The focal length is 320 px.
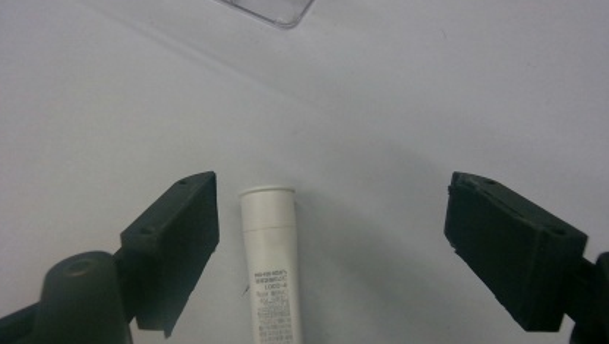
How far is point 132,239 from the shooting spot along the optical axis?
0.206 ft

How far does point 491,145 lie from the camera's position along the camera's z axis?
161 millimetres

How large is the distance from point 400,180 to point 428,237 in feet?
0.099

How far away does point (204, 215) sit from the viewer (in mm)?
88

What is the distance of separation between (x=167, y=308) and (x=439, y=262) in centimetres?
12.3

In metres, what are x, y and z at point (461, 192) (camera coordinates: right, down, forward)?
(0.045, 0.006, 0.090)

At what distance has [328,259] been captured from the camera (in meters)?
0.152

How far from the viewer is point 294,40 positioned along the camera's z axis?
7.33 inches

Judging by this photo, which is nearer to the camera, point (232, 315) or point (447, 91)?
point (232, 315)

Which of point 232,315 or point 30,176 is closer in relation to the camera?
point 232,315

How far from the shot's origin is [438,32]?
180 mm

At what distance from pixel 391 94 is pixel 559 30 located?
0.100 m

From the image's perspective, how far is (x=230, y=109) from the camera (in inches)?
6.97

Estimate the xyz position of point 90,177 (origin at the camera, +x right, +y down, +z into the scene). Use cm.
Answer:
(-11.7, 0.3, 17.2)

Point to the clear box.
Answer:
(267, 6)

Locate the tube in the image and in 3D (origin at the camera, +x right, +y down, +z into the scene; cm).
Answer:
[268,259], at (-1.5, 3.7, 13.4)

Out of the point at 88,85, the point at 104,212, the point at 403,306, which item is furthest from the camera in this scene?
the point at 88,85

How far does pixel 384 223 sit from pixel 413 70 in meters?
0.086

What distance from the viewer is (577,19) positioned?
0.576 feet
